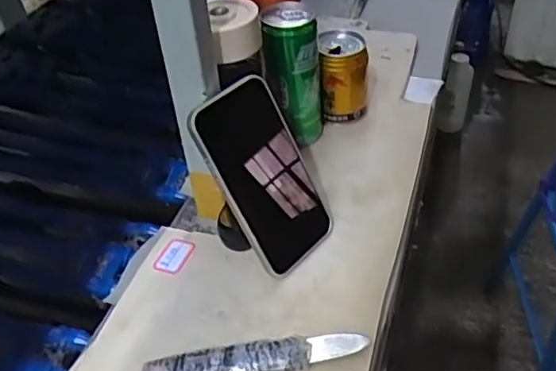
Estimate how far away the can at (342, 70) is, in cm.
67.5
